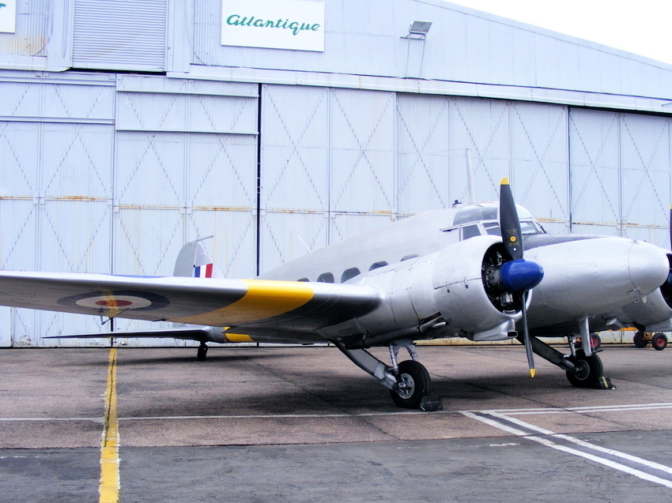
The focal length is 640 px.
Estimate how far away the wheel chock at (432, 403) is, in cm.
914.8
